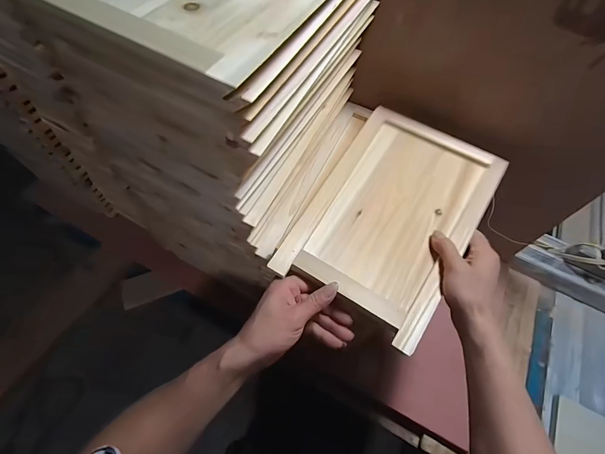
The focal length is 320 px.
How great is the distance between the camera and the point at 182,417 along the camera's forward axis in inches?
14.68

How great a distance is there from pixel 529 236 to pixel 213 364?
0.674 meters

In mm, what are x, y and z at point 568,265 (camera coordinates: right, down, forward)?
(648, 94, 782)

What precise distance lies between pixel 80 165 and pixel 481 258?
737 mm

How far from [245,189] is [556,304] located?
853 mm

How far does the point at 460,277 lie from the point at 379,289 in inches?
3.95

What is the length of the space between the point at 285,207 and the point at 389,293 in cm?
20.1

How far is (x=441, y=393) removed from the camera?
677mm

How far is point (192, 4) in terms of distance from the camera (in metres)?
0.280

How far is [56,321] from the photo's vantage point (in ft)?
2.335

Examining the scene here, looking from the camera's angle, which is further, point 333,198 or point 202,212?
point 333,198

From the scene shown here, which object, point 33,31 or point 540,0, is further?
point 540,0

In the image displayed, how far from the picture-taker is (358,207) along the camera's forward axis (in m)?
0.488

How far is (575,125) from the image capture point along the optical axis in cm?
60.4

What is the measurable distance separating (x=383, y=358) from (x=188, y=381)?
1.575ft

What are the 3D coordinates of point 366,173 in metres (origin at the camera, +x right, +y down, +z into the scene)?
(0.105, -0.088, 0.529)

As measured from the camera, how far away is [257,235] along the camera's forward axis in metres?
0.453

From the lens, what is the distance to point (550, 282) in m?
0.813

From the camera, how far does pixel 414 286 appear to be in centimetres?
42.0

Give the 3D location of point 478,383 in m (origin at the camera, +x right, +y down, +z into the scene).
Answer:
(0.208, 0.185, 0.380)

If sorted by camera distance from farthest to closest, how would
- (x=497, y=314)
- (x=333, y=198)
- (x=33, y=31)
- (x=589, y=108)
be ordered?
(x=497, y=314)
(x=589, y=108)
(x=333, y=198)
(x=33, y=31)

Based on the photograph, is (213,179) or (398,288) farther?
(398,288)

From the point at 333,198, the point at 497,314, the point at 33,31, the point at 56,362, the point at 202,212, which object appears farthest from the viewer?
the point at 56,362
